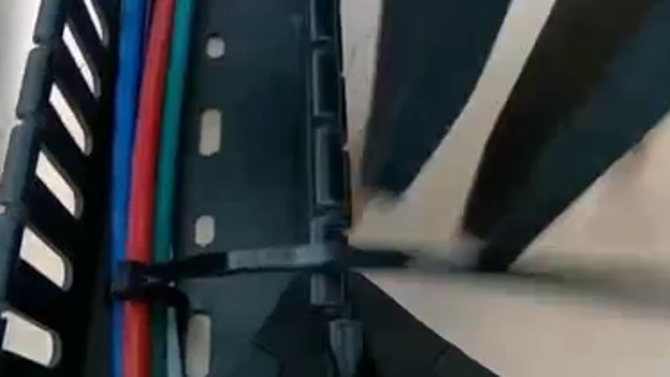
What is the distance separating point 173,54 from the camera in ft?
0.462

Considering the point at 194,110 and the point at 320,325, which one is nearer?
the point at 320,325

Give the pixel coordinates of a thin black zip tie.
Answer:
[223, 261]

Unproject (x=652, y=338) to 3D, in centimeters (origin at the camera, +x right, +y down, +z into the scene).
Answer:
(7.0, 3.3, 13.5)

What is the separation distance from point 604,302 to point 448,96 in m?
0.078

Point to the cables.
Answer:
[151,85]

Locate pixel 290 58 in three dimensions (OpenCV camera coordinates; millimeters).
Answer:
(-12, -33, 147)

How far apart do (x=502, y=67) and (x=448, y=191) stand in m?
0.042

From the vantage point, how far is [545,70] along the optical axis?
89mm

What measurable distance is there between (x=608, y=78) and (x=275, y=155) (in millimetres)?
78

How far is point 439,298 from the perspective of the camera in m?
0.134

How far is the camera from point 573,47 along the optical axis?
0.083 m

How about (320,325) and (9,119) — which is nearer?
(320,325)

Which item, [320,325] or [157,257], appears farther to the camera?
[157,257]

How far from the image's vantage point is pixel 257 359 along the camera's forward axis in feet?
0.227

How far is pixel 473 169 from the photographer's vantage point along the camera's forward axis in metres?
0.149

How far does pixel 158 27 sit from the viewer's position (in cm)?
14.1

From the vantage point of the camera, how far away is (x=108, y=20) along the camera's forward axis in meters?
0.138

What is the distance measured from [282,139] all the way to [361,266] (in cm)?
3.5
